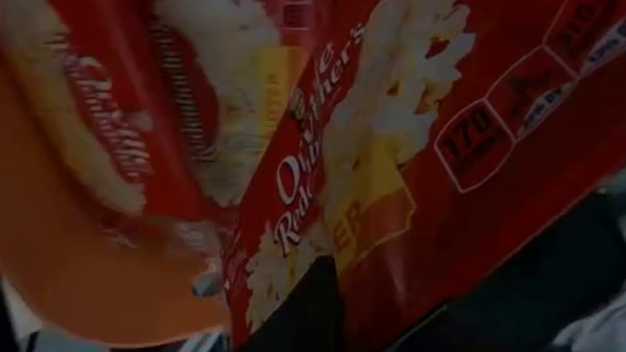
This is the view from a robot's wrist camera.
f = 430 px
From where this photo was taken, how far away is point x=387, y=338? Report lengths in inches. 2.8 in
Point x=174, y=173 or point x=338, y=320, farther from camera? point x=174, y=173
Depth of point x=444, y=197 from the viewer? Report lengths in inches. 2.9 in
